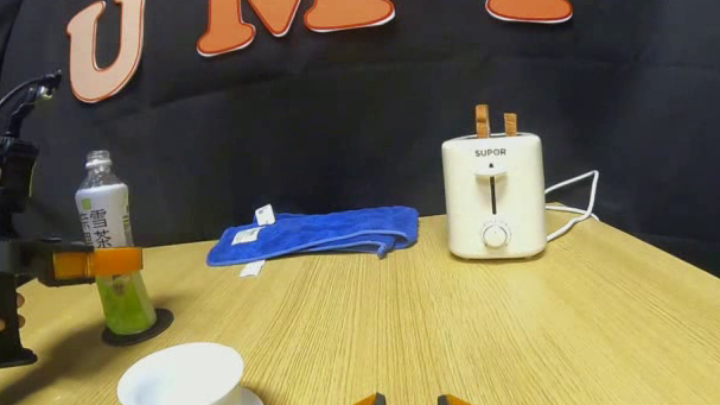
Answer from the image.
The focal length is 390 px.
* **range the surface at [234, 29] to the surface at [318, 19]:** 7 in
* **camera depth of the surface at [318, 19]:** 25 in
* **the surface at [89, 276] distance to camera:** 11 in
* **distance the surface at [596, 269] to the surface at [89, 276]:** 21 in
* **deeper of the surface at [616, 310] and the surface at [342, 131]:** The surface at [342, 131]
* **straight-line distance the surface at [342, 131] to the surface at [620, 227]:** 22 in
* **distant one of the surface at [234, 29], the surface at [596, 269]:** The surface at [234, 29]
